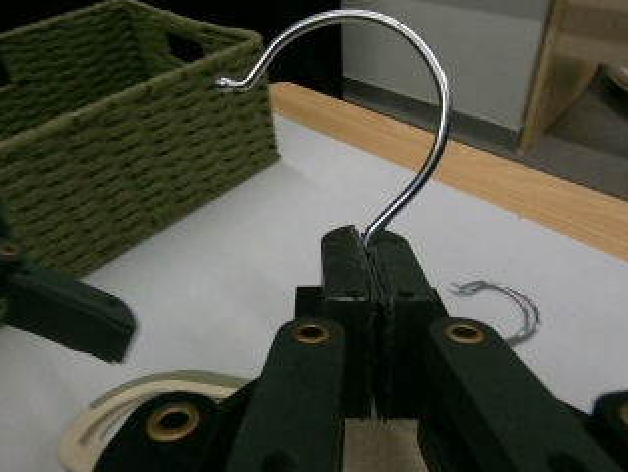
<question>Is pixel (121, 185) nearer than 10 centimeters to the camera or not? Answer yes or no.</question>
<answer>No</answer>
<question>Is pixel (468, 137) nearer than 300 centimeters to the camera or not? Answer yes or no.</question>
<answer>Yes</answer>
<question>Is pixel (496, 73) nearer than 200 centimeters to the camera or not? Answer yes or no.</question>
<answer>Yes</answer>
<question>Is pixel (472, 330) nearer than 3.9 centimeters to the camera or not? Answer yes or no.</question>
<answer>No</answer>
